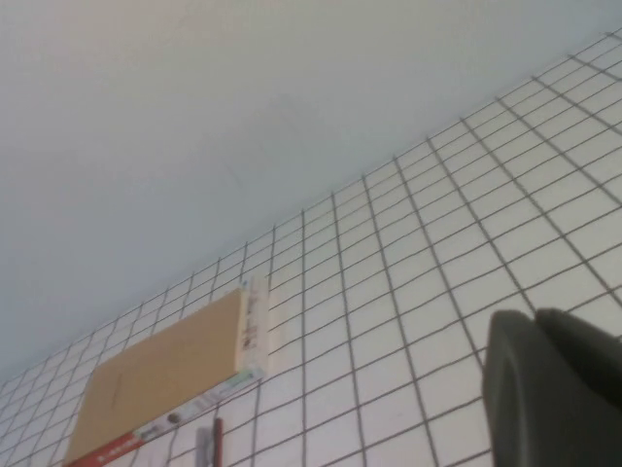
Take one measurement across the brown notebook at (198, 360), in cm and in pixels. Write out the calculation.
Physical size ≈ 23.2 cm
Endpoints: (73, 432), (268, 321)
Size in the image = sqrt((268 - 73)^2 + (432 - 321)^2) = 224 px
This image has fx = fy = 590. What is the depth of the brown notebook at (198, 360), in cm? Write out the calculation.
Distance = focal length * physical size / size in the image = 590 * 23.2 / 224 = 61.1 cm
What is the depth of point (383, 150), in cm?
75.9
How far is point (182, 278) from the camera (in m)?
0.87
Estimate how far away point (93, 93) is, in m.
0.71
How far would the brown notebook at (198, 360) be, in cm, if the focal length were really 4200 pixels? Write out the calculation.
Distance = focal length * physical size / size in the image = 4200 * 23.2 / 224 = 435.0 cm
